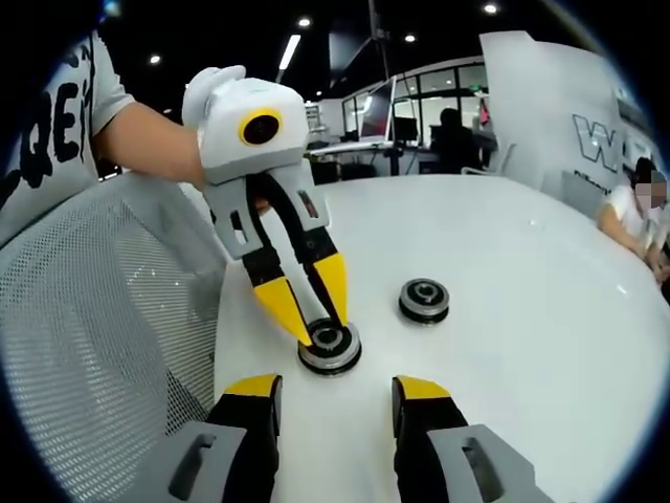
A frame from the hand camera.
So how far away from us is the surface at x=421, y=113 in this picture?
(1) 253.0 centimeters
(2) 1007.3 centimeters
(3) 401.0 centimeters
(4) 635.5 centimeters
1
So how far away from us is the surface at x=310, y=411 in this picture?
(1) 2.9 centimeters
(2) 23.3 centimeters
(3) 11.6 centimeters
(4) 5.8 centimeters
3
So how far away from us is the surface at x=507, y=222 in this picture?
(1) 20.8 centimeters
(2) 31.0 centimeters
2
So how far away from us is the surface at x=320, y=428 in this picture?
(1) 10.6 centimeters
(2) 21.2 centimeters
1
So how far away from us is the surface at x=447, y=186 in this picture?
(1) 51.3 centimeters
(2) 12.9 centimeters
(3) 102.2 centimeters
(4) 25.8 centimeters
1
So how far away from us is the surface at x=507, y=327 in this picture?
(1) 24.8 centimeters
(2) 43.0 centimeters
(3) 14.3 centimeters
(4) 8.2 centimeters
3
